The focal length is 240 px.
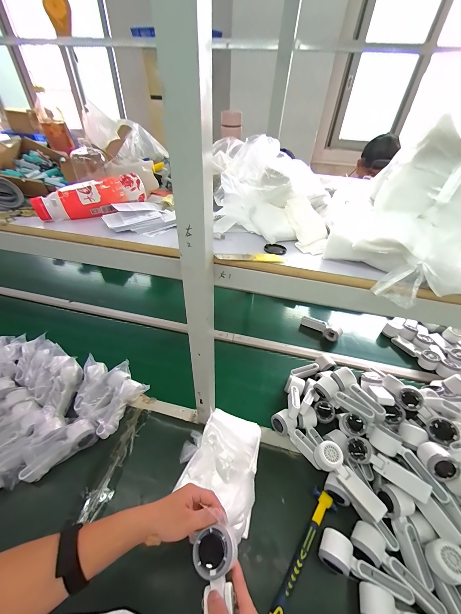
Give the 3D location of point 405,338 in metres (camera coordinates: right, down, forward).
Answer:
(0.725, 0.130, 0.986)

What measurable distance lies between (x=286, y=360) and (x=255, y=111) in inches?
37.79

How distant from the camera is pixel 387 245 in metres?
0.318

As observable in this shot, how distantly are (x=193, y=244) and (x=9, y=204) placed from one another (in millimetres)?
449

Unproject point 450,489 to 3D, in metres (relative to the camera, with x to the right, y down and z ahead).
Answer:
(0.475, 0.394, 0.512)

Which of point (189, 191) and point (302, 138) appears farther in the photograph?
point (302, 138)

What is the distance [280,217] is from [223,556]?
544mm

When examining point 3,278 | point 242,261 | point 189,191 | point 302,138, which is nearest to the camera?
point 189,191

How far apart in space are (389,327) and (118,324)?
1.161 m

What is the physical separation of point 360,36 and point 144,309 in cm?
263.4

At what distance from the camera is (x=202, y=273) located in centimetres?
36.9

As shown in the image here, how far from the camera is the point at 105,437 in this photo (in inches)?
25.70

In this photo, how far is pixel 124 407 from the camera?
707 millimetres

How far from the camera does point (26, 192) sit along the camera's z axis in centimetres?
52.3

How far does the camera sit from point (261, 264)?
1.211 ft

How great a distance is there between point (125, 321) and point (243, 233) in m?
0.779

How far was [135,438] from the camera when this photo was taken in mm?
665

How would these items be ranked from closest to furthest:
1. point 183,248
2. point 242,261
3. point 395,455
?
point 183,248, point 242,261, point 395,455

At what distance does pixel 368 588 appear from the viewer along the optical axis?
457mm

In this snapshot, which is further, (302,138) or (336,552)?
(302,138)

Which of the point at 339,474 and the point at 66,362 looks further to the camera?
the point at 66,362

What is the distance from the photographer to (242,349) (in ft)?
3.129

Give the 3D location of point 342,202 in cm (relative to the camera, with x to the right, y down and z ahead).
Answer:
(24.5, -22.9, 51.9)
